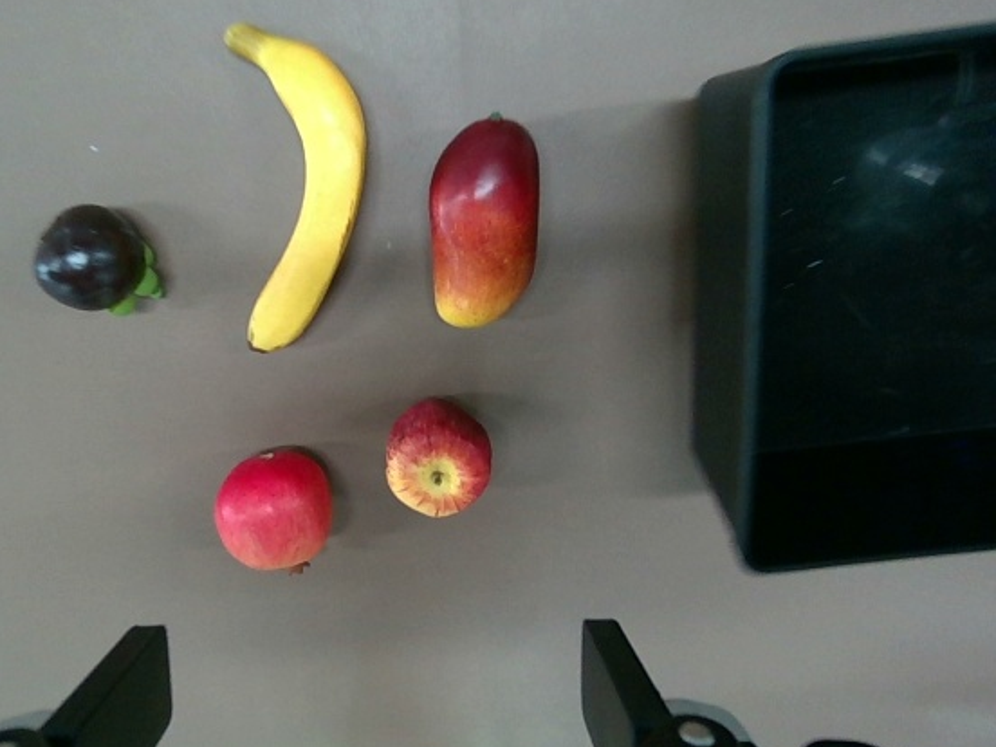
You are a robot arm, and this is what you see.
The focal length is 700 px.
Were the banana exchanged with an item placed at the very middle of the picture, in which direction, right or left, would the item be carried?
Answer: left
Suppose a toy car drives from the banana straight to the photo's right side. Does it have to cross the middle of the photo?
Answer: yes
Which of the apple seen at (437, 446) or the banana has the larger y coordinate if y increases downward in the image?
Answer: the apple
